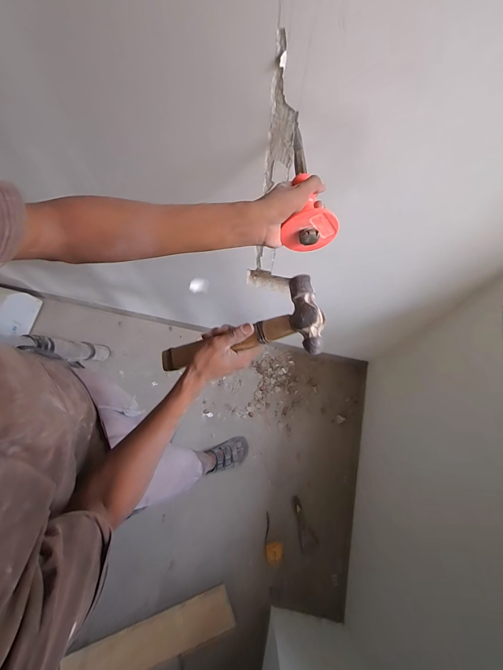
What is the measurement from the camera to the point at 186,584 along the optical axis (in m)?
1.231

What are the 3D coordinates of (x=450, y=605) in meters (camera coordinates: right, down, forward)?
(0.469, 0.640, 0.714)

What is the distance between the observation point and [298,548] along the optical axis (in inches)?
47.09

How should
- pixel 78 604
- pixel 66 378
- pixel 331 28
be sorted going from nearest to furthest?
pixel 78 604 → pixel 331 28 → pixel 66 378

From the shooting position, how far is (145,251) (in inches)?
15.55

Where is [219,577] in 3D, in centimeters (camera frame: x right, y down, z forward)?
(-13.0, 97.5, 121.5)

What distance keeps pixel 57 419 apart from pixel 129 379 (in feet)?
3.658

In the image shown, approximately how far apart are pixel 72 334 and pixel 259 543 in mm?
1325

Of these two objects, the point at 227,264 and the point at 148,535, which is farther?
the point at 148,535

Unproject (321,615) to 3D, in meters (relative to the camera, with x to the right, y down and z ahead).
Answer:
(0.246, 0.985, 1.062)

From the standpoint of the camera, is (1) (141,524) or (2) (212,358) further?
(1) (141,524)

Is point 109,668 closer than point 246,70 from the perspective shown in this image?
No

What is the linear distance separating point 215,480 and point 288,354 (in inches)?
27.36

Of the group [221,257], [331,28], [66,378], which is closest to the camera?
[331,28]

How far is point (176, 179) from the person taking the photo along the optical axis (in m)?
0.563

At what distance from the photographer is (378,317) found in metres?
1.101

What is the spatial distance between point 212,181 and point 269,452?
1209 mm

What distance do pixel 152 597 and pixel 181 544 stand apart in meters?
0.199

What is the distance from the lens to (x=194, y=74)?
0.432 m

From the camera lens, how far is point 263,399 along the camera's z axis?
147.2 centimetres

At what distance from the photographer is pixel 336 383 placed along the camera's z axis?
58.76 inches

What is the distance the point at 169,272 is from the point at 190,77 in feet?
2.365

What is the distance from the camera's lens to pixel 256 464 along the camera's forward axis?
138.7 centimetres
